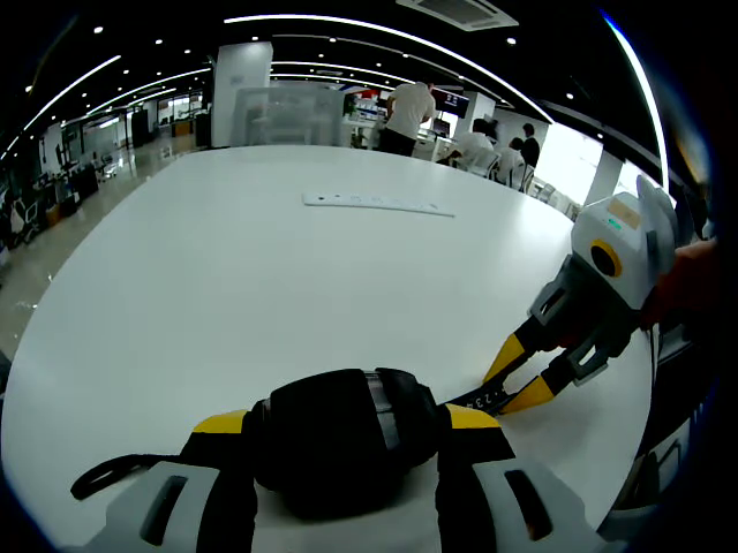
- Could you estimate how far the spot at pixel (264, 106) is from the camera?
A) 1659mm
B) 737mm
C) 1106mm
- B
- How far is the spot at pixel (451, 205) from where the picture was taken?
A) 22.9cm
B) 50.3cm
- B
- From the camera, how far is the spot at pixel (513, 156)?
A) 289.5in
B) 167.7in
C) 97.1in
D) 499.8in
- C
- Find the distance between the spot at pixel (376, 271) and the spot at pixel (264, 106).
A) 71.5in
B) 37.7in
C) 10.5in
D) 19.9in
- B
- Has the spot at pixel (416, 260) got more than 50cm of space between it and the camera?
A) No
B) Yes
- A
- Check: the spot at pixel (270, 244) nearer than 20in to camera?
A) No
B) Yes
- B
